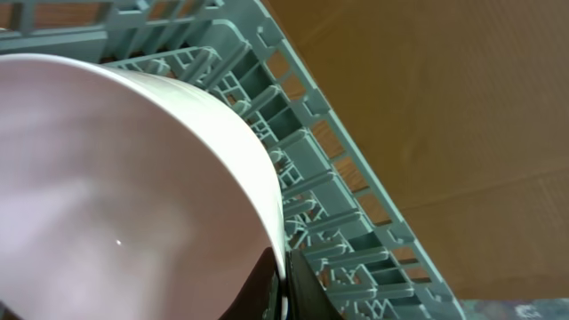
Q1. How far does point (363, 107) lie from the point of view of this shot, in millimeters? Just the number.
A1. 531

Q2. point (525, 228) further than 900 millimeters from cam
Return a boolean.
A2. False

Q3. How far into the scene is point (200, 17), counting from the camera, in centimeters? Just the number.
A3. 30.3

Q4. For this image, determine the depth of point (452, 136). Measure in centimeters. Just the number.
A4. 46.3

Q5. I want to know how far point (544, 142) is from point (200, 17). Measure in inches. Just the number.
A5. 18.9

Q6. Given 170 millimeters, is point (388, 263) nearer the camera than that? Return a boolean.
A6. False

